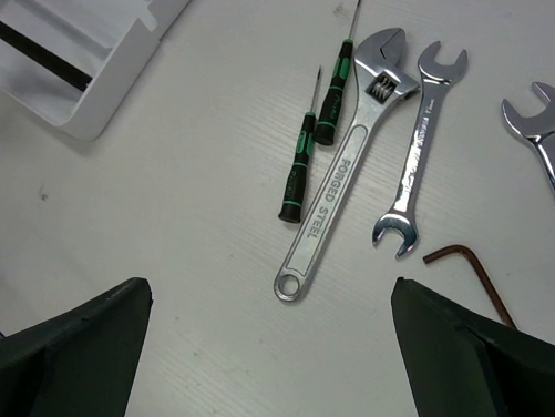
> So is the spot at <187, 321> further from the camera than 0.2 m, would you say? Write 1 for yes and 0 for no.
1
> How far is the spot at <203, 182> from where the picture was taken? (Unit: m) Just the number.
0.404
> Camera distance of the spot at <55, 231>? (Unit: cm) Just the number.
44.2
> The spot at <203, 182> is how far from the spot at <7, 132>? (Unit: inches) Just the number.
10.8
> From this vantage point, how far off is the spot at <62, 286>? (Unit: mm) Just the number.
421
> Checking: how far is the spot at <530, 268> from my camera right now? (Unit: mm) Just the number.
305
